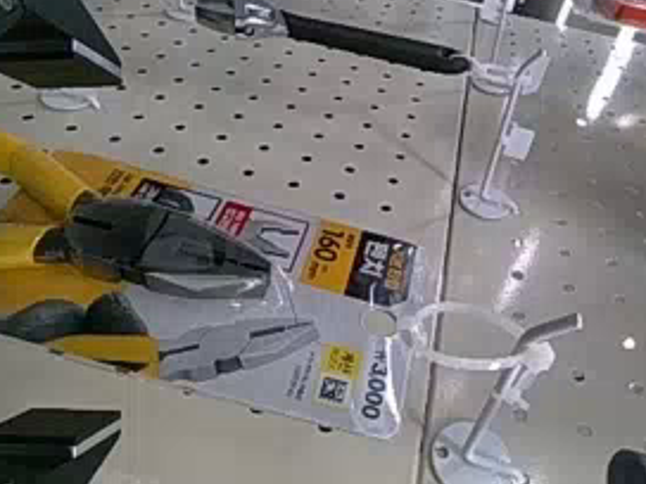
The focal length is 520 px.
| the pliers at [160, 243] depth from viewpoint | 0.15 meters |
| camera depth of the spot at [438, 188] | 0.33 meters |
| Distance (the pliers at [160, 243], the spot at [438, 188]) | 0.22 meters |
| 3D distance between the spot at [554, 224] and the spot at [345, 181] | 0.13 meters |
| nearest to cam (the spot at [559, 278]|the spot at [345, 181]) | The spot at [559, 278] |
